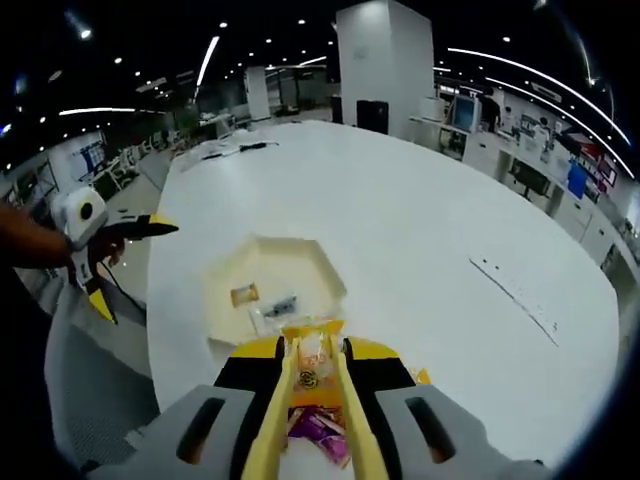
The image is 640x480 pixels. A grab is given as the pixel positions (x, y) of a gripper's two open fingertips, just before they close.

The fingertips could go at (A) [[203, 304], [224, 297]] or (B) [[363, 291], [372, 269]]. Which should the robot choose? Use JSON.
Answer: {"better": "A", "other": "misses"}

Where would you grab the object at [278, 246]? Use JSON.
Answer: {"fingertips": [[203, 307], [224, 299]]}

